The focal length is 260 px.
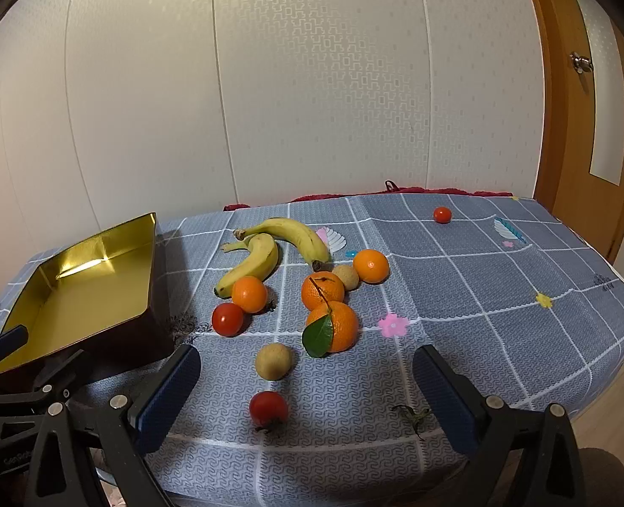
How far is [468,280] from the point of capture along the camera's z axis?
26.1 cm

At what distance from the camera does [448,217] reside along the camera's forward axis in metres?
0.371

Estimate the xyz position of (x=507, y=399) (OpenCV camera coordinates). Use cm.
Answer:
(15.4, 11.0, 13.6)

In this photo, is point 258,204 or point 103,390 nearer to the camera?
point 103,390

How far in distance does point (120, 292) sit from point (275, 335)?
23.7cm

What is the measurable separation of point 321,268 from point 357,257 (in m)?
0.049

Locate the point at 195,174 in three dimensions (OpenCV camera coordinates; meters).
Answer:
(-0.230, -0.160, 0.465)

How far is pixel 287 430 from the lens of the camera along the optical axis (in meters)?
0.144

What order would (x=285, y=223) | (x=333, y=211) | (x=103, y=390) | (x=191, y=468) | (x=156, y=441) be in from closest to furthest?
1. (x=156, y=441)
2. (x=191, y=468)
3. (x=103, y=390)
4. (x=285, y=223)
5. (x=333, y=211)

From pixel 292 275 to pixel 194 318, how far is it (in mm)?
117

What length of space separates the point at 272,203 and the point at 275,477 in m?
0.465

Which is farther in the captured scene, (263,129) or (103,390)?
(263,129)

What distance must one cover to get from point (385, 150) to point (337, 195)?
13.0 cm

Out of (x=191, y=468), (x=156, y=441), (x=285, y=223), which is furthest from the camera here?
(x=285, y=223)

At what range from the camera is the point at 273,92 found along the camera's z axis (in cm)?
39.6

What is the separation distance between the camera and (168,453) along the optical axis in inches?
4.75

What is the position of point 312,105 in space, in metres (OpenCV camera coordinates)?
(0.002, -0.266, 0.413)

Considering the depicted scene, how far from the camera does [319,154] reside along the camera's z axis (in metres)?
0.463

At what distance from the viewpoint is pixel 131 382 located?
169mm

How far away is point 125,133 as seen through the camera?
1.299 ft

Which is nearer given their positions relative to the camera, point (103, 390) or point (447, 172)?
point (103, 390)

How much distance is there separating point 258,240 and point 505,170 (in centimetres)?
58.4

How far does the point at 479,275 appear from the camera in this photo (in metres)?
0.268
